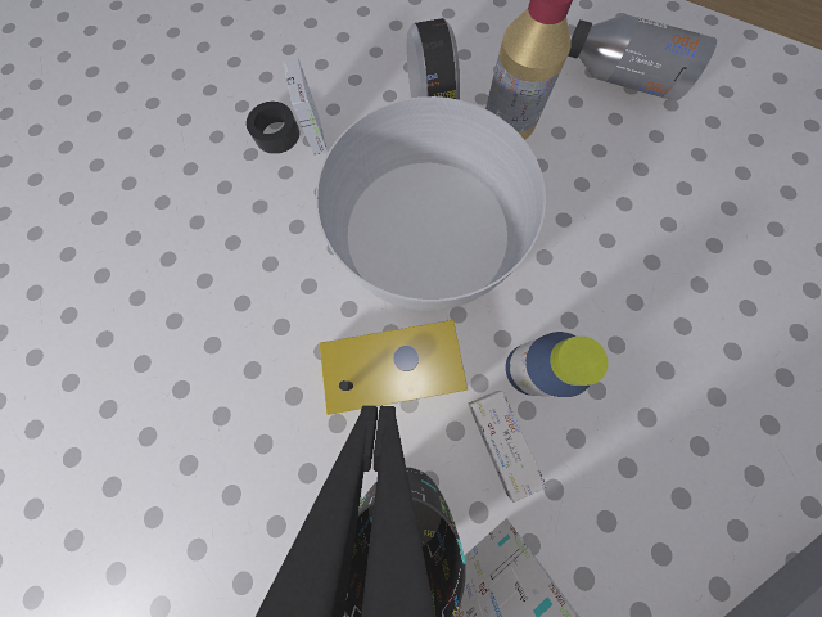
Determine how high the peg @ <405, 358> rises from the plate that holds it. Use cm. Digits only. 0.9
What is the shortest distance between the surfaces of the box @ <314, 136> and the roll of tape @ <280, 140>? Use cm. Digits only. 1.0
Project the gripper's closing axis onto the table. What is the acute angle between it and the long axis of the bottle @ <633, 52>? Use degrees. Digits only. 21
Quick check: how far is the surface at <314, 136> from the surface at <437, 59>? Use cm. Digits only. 13.4
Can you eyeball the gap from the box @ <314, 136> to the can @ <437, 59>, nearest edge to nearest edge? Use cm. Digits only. 10.0
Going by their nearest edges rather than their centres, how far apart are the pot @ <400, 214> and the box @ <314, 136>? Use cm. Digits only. 5.4
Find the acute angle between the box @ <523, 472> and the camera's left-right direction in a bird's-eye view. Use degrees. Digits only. 68
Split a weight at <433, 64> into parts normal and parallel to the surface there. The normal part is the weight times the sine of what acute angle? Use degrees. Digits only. 55
